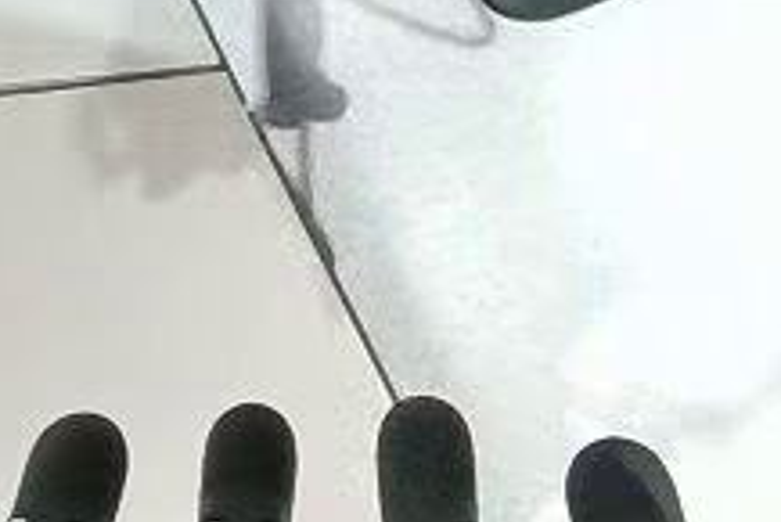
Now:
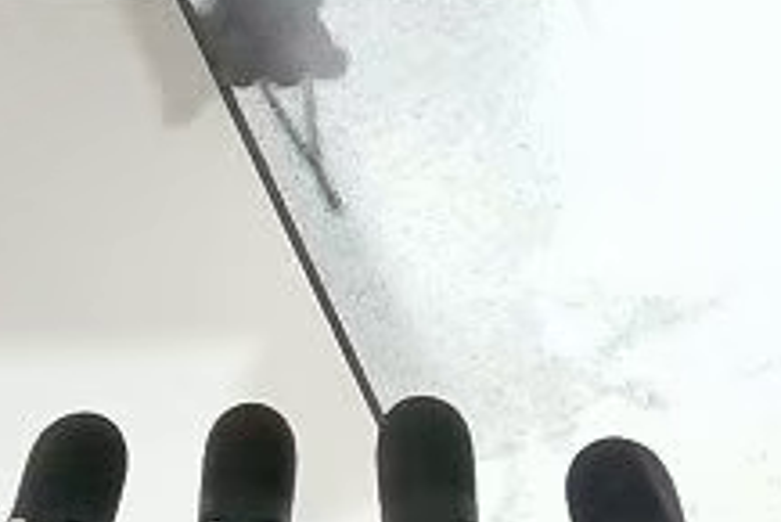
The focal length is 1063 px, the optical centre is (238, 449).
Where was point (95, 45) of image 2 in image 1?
[152, 132]
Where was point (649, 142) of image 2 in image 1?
[707, 201]
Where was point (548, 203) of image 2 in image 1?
[605, 265]
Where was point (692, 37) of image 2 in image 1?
[748, 95]
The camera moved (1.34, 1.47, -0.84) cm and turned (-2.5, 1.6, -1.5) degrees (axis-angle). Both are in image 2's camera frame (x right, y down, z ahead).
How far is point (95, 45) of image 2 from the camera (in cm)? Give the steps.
Same point in image 1: (152, 132)
Lens distortion: small
Without the rotation = (152, 132) rotated by (2.5, -1.6, 1.5) degrees = (130, 77)
Disparity in x = 130 - 95 = 35 px
Pixels from centre = 130 - 238 = -108 px
Depth = (focal length * move right - pixels from centre * move ahead) / disparity = (1063 * 1.34 - (-108) * (-0.84)) / 35 = (1424.42 - 90.72) / 35 = 1333.7 / 35 = 38.1 cm
